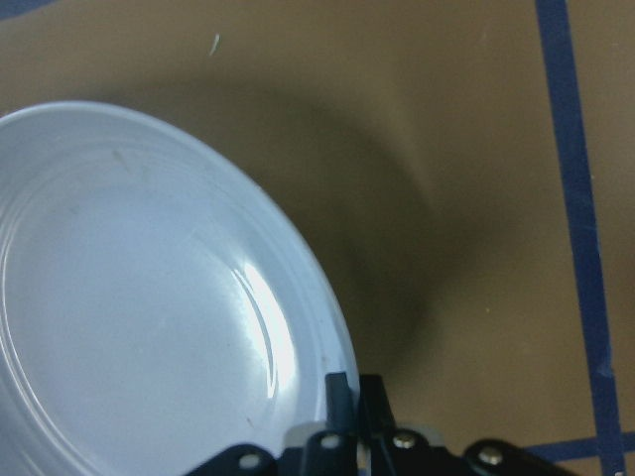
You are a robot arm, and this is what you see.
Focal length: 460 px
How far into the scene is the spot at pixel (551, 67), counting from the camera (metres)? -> 0.162 metres.
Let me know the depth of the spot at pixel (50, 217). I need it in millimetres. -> 173 millimetres.
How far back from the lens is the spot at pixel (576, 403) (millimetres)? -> 192 millimetres.
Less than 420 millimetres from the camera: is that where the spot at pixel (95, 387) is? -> Yes.
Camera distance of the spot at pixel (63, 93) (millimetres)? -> 188 millimetres.
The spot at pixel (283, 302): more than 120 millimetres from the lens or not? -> Yes.
